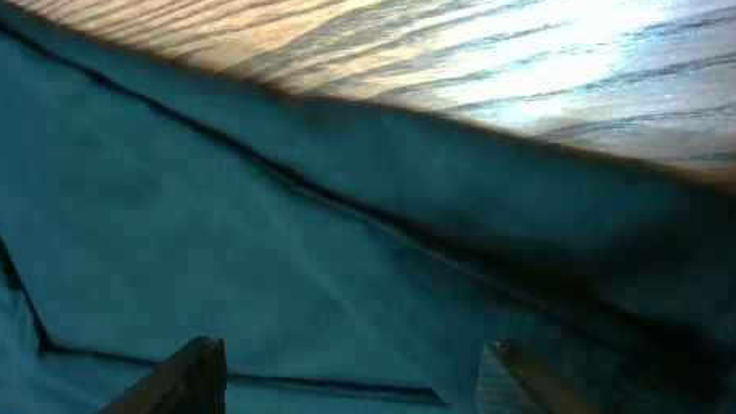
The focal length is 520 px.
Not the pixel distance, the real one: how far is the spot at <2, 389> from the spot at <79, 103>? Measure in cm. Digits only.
30.3
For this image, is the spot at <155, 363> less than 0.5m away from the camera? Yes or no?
Yes.
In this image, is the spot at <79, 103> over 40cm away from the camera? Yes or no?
No.
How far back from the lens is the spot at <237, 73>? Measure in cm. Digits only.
19.7
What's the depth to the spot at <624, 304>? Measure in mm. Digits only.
143
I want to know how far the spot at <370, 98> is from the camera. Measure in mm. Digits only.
169
